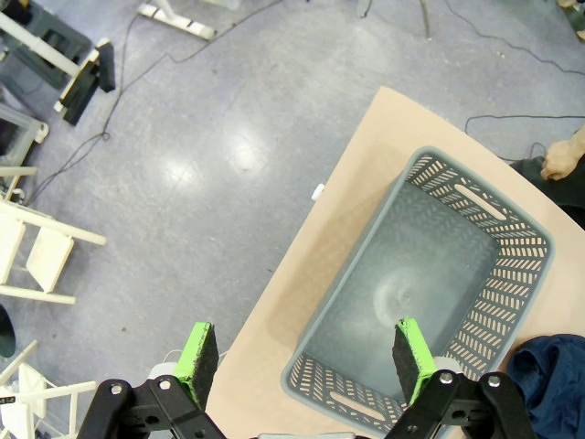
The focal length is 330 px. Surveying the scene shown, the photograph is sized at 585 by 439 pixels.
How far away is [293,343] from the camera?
1.453 ft

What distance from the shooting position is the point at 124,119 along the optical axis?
1360 mm

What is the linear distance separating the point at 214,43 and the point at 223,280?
106.5cm

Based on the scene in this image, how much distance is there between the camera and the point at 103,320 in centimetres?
132.7

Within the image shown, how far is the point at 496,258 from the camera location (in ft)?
1.396

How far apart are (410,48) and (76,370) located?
7.448ft

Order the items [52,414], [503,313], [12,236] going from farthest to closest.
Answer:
[52,414], [12,236], [503,313]

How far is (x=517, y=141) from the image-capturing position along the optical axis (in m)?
1.269

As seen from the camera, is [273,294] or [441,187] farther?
[273,294]

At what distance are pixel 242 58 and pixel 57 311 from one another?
1.531 m

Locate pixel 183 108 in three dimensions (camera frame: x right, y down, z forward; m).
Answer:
(-0.484, -0.499, 1.348)

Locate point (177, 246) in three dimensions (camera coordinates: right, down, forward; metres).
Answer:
(-0.481, 0.102, 1.325)

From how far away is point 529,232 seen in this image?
1.095ft

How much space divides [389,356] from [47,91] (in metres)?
2.026

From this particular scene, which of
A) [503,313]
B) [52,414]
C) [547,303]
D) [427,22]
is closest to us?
[503,313]

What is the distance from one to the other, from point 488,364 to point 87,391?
1801 millimetres

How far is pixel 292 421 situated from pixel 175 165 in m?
1.162

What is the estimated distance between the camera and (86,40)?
52.97 inches

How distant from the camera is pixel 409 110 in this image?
447 mm

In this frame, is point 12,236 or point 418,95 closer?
point 12,236

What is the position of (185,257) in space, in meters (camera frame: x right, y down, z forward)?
(-0.448, 0.146, 1.321)

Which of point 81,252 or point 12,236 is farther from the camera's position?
point 81,252

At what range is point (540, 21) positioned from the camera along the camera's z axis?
1.293 m
